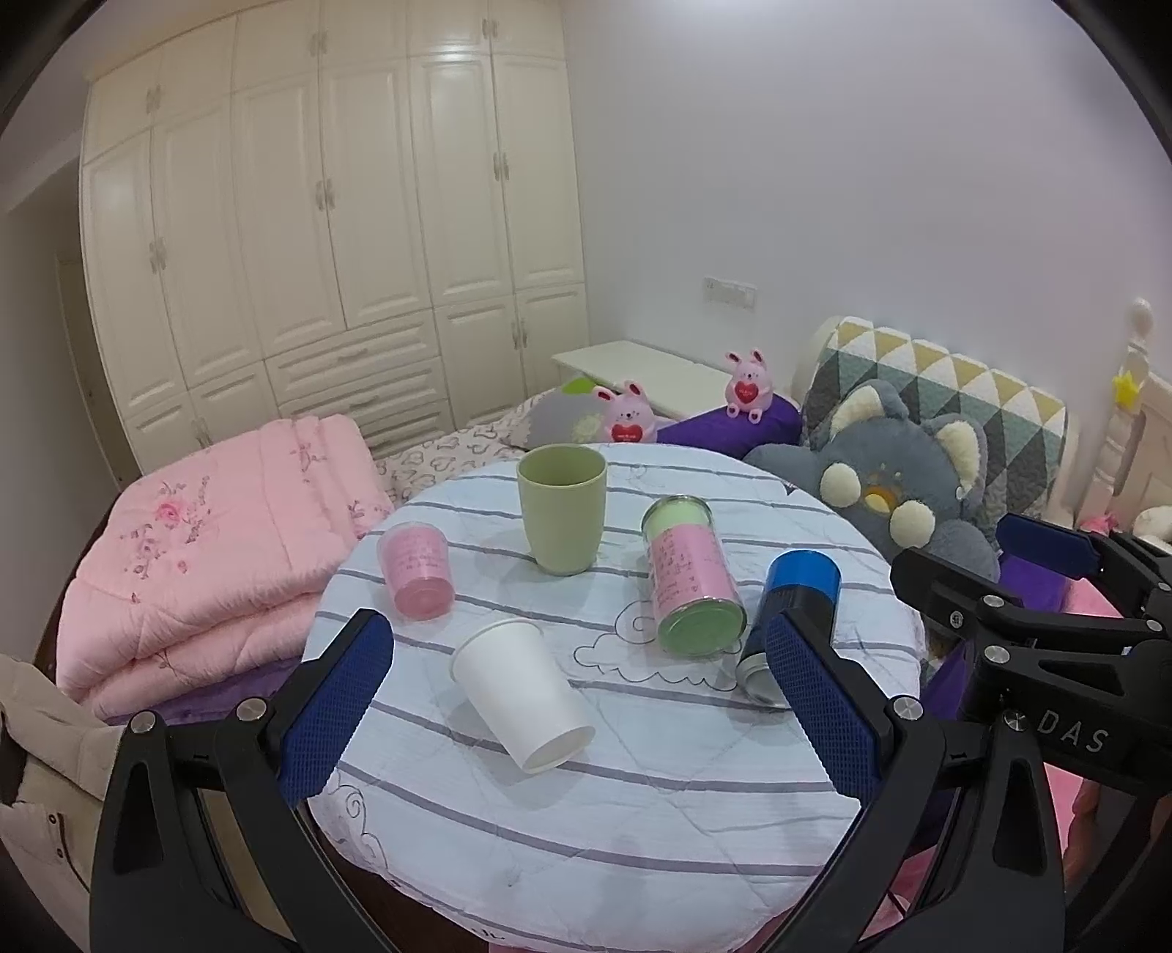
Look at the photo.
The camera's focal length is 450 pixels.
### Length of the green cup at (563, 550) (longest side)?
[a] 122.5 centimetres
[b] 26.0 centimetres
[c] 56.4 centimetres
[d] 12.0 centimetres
d

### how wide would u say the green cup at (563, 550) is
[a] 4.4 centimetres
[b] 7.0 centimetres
b

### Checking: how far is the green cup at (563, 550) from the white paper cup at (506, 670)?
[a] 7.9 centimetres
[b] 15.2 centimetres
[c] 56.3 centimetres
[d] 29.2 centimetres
b

